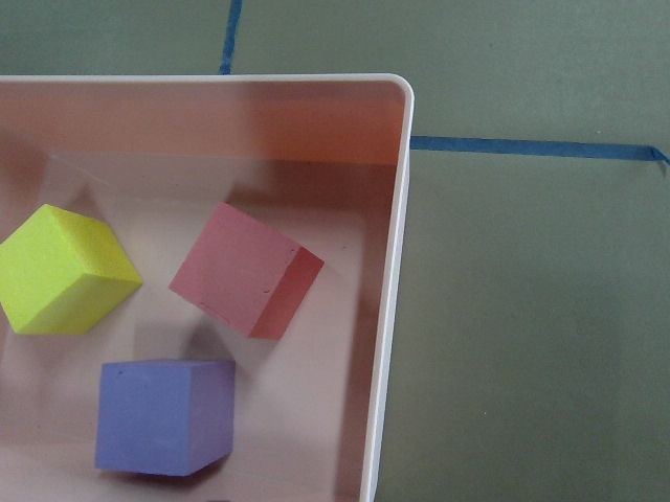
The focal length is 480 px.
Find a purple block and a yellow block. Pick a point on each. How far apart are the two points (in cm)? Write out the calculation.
Purple block: pixel (165, 408), depth ~ 28.0 cm
Yellow block: pixel (66, 269), depth ~ 31.2 cm
Difference in the image plane ~ 11.0 cm
Depth difference = 31.2 - 28.0 = 3.2 cm
Straight-line distance = sqrt(difference in the image plane**2 + depth difference**2) = sqrt(11.0**2 + 3.2**2) = 11.5 cm
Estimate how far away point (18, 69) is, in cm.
43.8
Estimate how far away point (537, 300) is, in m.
0.305
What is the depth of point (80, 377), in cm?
36.5
